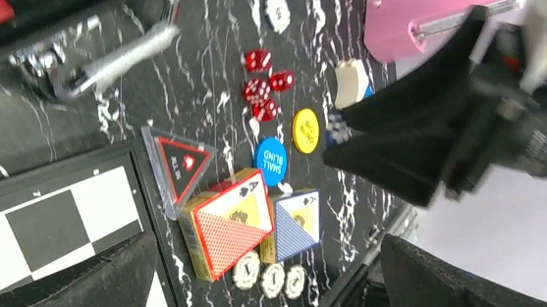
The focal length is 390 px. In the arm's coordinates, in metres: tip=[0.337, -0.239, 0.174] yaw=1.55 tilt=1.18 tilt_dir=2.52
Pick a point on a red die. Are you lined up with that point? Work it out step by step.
Red die: at (258, 58)
Spot straight below the gripper: (87, 224)
Offset right in the image ≈ 0.162 m
Offset up in the image ≈ 0.144 m
Image right, in the arm's axes = (cos(yaw), sin(yaw)) = (cos(1.55), sin(1.55)) = (0.021, 1.000)
Image up, in the arm's axes = (-sin(yaw), cos(yaw)) = (-1.000, 0.021)
Move = offset right · image right + offset up · image up = 0.162 · (0.021, 1.000) + 0.144 · (-1.000, 0.021) = (-0.141, 0.165) m
New position = tip + move = (0.337, -0.239) + (-0.141, 0.165) = (0.196, -0.074) m
Distance to move = √((-0.141)² + 0.165²) = 0.217 m
Lined up (within 0.02 m)? 0.217 ≥ 0.02, so no
